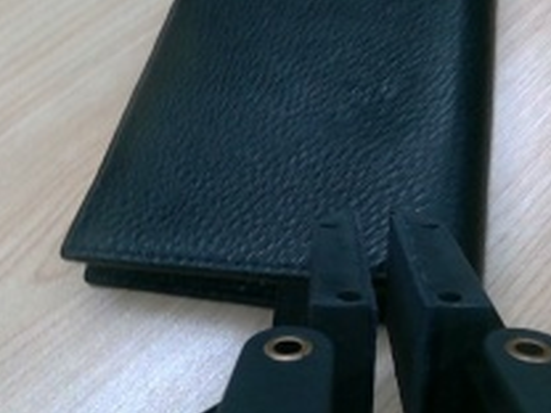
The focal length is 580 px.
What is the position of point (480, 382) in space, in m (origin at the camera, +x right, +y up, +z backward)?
(0.025, -0.022, -0.068)

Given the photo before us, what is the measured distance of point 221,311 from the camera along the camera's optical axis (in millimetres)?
136

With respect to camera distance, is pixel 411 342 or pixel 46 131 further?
pixel 46 131

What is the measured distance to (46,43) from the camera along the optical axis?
0.668ft

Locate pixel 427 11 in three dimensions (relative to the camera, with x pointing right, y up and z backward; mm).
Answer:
(41, 53, -155)

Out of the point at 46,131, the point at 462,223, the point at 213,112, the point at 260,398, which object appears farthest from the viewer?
the point at 46,131

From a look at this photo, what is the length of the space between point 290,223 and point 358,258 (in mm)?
31

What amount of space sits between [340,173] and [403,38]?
0.163ft

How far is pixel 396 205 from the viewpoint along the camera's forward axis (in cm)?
11.2

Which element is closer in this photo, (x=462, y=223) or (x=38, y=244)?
(x=462, y=223)

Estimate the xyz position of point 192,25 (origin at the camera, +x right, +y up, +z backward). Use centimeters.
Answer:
(-2.4, 5.3, -17.1)

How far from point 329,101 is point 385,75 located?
16mm

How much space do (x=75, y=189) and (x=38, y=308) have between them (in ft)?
0.118

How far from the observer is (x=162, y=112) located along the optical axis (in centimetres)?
15.5

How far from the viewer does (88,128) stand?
0.177 meters

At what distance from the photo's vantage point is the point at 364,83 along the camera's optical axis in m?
0.139

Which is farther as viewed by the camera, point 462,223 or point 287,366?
point 462,223

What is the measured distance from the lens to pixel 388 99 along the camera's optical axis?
0.133m

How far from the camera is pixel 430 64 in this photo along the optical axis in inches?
5.44

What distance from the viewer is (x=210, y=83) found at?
15.7 cm

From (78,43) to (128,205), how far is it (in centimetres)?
8.7

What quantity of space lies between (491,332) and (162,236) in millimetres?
83

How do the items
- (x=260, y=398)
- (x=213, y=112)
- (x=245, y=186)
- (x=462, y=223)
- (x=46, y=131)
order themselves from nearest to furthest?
(x=260, y=398)
(x=462, y=223)
(x=245, y=186)
(x=213, y=112)
(x=46, y=131)
